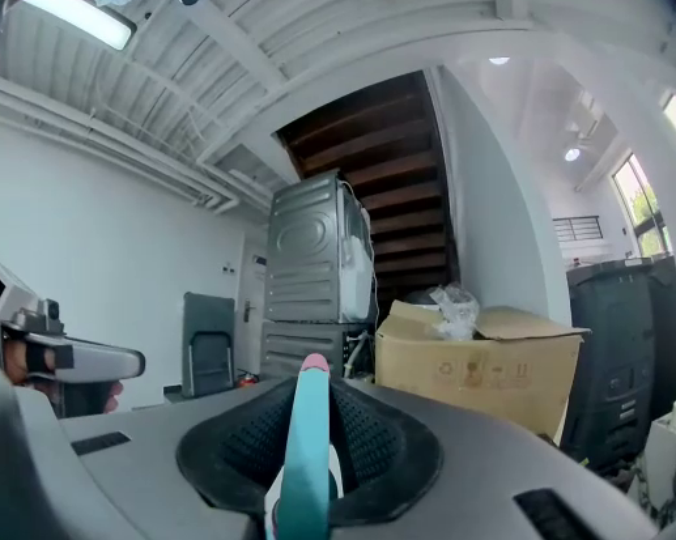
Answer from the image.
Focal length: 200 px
the depth at the spot at pixel (x=222, y=328)? Reply in plain English.
1.92 m from the camera.
Which is farther away in this picture, the spot at pixel (x=446, y=207) or the spot at pixel (x=432, y=279)? Reply in plain English.
Probably the spot at pixel (x=432, y=279).
How far is the spot at pixel (x=212, y=266) from me, looking through this camera? Reply in plain English.
2.10 m from the camera.
Depth reading at the spot at pixel (x=328, y=233)? Reply in plain English.
0.98 m, roughly.
So how far is the spot at pixel (x=212, y=266) from the spot at pixel (x=222, y=165)? Reply in plain English.
approx 1.17 m
At what distance from the camera does the spot at pixel (x=400, y=208) appear? Reply in plain English.
1.88 m from the camera.
